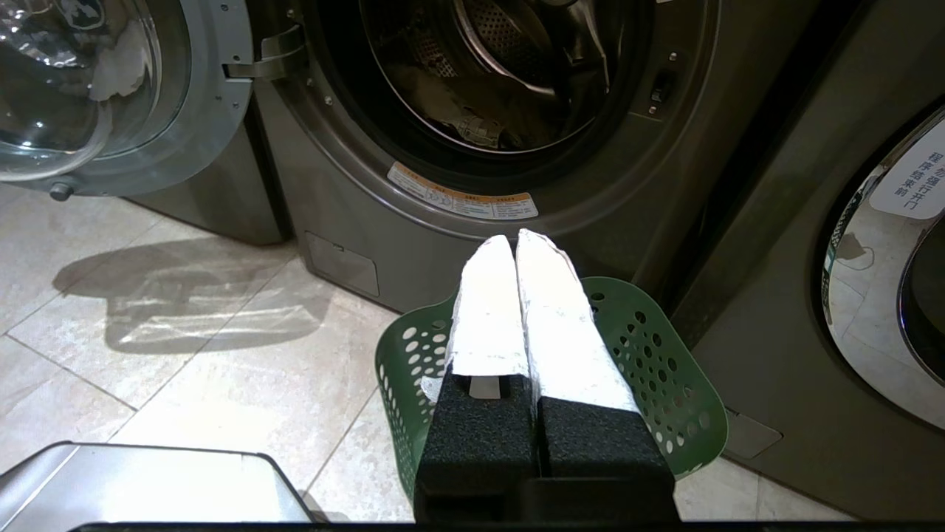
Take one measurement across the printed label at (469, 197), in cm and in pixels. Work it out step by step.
Physical size ~ 24.5 cm
Edge pixels: (389, 179), (537, 214)
Size in the image = sqrt((537 - 389)**2 + (214 - 179)**2) = 152 px
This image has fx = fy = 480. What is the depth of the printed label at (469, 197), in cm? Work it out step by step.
Depth = focal length * physical size / size in the image = 480 * 24.5 / 152 = 77.4 cm
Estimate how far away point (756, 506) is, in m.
0.793
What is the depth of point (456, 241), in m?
0.759
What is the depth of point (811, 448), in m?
0.718
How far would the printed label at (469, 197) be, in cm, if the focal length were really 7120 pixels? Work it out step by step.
Depth = focal length * physical size / size in the image = 7120 * 24.5 / 152 = 1147.6 cm
